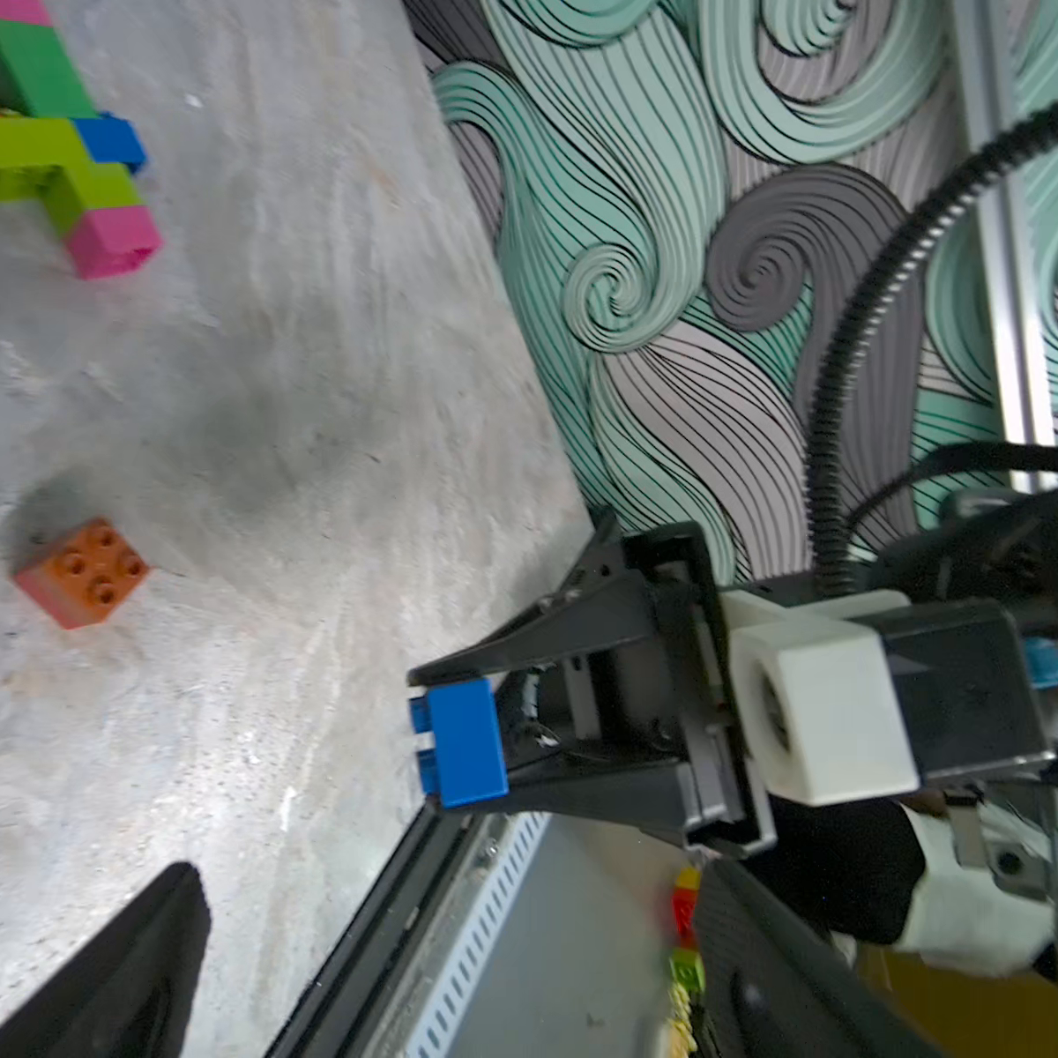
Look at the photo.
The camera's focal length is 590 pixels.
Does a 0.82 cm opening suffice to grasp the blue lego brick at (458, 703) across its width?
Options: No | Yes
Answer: No
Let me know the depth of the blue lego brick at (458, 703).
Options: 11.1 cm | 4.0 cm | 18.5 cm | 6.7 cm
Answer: 18.5 cm
